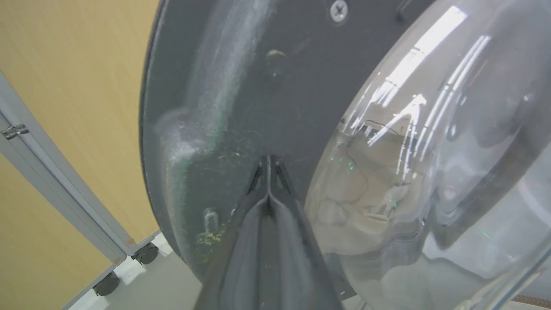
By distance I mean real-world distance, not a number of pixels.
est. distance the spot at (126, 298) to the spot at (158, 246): 0.158 meters
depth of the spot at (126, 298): 0.590 meters
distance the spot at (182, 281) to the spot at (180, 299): 0.048 meters
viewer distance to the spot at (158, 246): 0.699 meters
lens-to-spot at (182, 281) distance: 0.615 meters
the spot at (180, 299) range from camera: 0.575 meters
